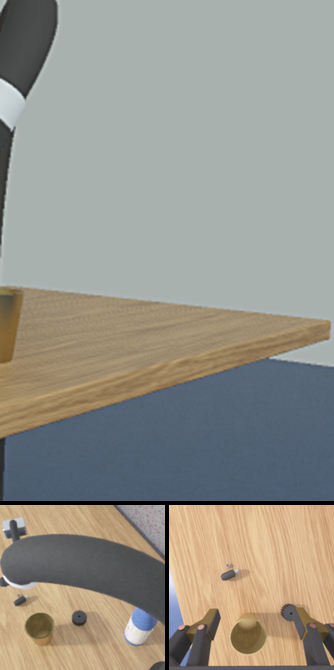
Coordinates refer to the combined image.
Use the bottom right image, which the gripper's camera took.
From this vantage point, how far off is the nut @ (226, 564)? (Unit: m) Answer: 0.27 m
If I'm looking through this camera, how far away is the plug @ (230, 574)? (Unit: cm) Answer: 26 cm
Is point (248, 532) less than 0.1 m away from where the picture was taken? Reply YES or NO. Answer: NO
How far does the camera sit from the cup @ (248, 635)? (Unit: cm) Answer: 26 cm
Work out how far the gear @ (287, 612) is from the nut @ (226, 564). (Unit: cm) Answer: 19 cm
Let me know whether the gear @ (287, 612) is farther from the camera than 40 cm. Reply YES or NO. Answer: NO
